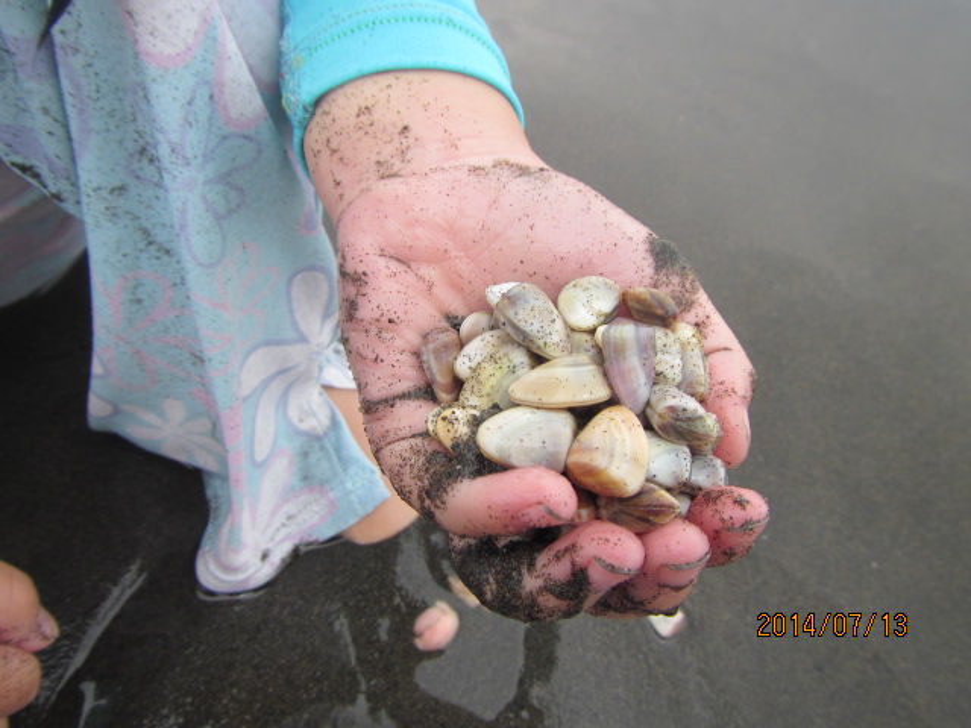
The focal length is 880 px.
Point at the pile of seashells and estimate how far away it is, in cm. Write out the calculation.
Position in the image: (581, 395)
Endpoints: (430, 331), (724, 464)
Size in pixels = √((724 − 430)² + (464 − 331)²) = 323 px
True size ≈ 7.8 cm
Distance = focal length × true size ÷ size in pixels = 880 × 7.8 ÷ 323 = 21.3 cm
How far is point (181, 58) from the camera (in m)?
0.219
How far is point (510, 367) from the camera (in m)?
0.217
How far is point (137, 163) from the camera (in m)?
0.233
